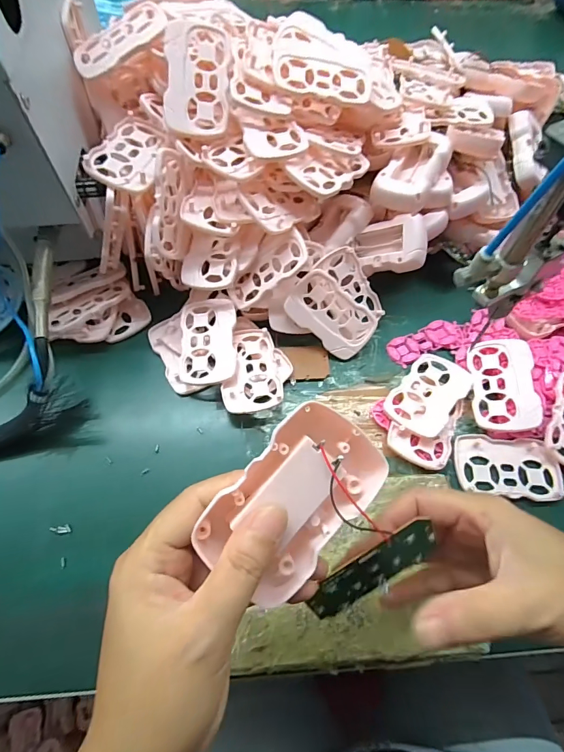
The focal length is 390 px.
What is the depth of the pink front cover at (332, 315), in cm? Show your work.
Opposite edges: (296, 286), (366, 344)
Real size ≈ 9.0 cm
Size in the image = √((366 - 296)² + (344 - 286)²) = 91 px
Depth = focal length · real size / size in the image = 390 · 9.0 / 91 = 38.6 cm
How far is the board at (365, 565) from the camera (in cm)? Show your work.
Opposite edges: (309, 608), (433, 532)
Real size ≈ 7.4 cm
Size in the image = √((433 - 309)² + (608 - 532)²) = 145 px
Depth = focal length · real size / size in the image = 390 · 7.4 / 145 = 19.9 cm
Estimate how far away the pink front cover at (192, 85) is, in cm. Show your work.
Opposite edges: (198, 21), (195, 137)
Real size ≈ 9.9 cm
Size in the image = √((198 - 195)² + (137 - 21)²) = 116 px
Depth = focal length · real size / size in the image = 390 · 9.9 / 116 = 33.3 cm
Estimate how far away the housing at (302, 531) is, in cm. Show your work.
Opposite edges: (338, 413), (211, 569)
Real size ≈ 9.4 cm
Size in the image = √((338 - 211)² + (569 - 413)²) = 201 px
Depth = focal length · real size / size in the image = 390 · 9.4 / 201 = 18.2 cm
